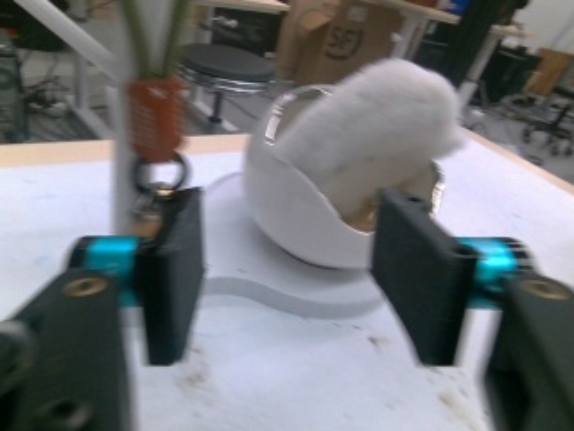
The spot at pixel (442, 29) is at a depth of 250.9 centimetres.
Seen from the camera, the spot at pixel (104, 221) lies at a depth of 27.6 centimetres.
The estimated depth of the spot at pixel (314, 43) from the camera is 255.1 centimetres.
